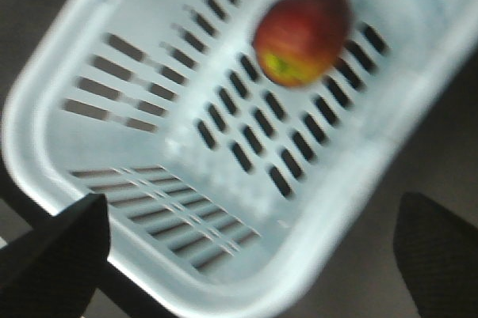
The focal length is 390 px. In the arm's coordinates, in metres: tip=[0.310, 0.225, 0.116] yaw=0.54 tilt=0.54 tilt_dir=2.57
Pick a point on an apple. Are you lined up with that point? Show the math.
Apple: at (302, 33)
Where the gripper would land: (314, 189)
Gap right in the picture ≈ -0.005 m
Gap up in the picture ≈ 0.118 m
Picture right, in the arm's axes = (cos(yaw), sin(yaw)) = (cos(0.54), sin(0.54)) = (0.858, 0.514)
Picture up, in the arm's axes = (-sin(yaw), cos(yaw)) = (-0.514, 0.858)
Move = gap right · picture right + gap up · picture up = -0.005 · (0.858, 0.514) + 0.118 · (-0.514, 0.858) = (-0.065, 0.099) m
New position = tip + move = (0.310, 0.225) + (-0.065, 0.099) = (0.245, 0.324) m
Length of the move = √((-0.065)² + 0.099²) = 0.118 m
Lined up (within 0.02 m)? 0.118 ≥ 0.02, so no
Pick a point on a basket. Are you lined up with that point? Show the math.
Basket: at (235, 176)
Where the gripper would land: (314, 189)
Gap right in the picture ≈ -0.068 m
Gap up in the picture ≈ 0.009 m
Picture right, in the arm's axes = (cos(yaw), sin(yaw)) = (cos(0.54), sin(0.54)) = (0.858, 0.514)
Picture up, in the arm's axes = (-sin(yaw), cos(yaw)) = (-0.514, 0.858)
Move = gap right · picture right + gap up · picture up = -0.068 · (0.858, 0.514) + 0.009 · (-0.514, 0.858) = (-0.063, -0.027) m
New position = tip + move = (0.310, 0.225) + (-0.063, -0.027) = (0.247, 0.198) m
Length of the move = √((-0.063)² + (-0.027)²) = 0.069 m
Lined up (within 0.02 m)? 0.069 ≥ 0.02, so no
